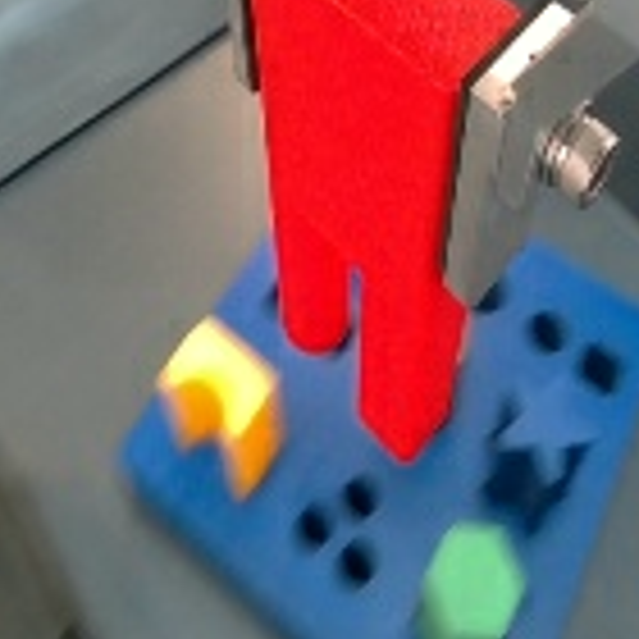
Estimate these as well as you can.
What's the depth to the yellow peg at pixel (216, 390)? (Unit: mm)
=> Approx. 356 mm
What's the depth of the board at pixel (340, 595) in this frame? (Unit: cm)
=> Approx. 36 cm
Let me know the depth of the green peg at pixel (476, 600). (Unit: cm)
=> Approx. 30 cm
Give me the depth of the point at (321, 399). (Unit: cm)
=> Approx. 40 cm
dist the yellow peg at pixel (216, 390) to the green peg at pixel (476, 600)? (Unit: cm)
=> Approx. 14 cm
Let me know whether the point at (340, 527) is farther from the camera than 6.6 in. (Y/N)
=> Y
